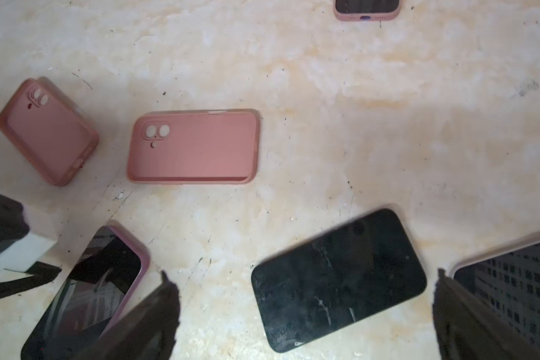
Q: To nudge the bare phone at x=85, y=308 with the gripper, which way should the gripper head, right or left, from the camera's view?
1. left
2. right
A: 1
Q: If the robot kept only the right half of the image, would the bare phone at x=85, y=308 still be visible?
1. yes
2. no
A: 2
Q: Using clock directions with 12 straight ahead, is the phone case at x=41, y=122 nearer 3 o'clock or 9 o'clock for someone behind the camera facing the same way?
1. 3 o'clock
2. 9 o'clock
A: 2
